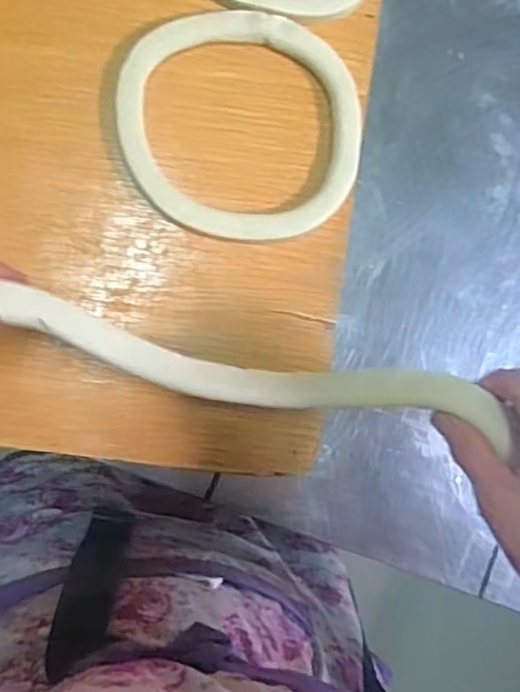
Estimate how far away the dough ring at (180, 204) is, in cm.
49.9
